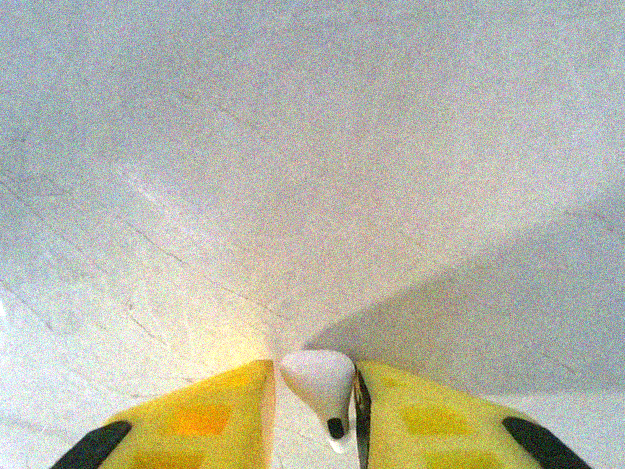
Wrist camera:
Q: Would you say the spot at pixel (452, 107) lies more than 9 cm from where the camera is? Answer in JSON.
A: {"estimate": false}
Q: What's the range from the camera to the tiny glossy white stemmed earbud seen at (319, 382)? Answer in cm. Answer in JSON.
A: {"estimate_cm": 8.3}
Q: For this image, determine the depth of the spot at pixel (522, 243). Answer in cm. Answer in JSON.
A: {"estimate_cm": 7.4}
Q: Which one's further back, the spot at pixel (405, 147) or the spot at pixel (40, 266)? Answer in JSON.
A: {"estimate": "spot at pixel (40, 266)"}
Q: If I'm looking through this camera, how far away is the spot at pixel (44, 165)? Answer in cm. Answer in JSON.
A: {"estimate_cm": 8.1}
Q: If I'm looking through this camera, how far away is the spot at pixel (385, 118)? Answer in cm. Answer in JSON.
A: {"estimate_cm": 6.8}
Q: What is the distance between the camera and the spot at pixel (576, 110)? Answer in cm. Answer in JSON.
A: {"estimate_cm": 6.4}
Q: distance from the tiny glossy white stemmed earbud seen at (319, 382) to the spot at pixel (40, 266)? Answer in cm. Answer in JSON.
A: {"estimate_cm": 7.2}
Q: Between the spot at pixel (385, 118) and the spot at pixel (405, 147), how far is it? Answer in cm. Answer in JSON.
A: {"estimate_cm": 0.6}
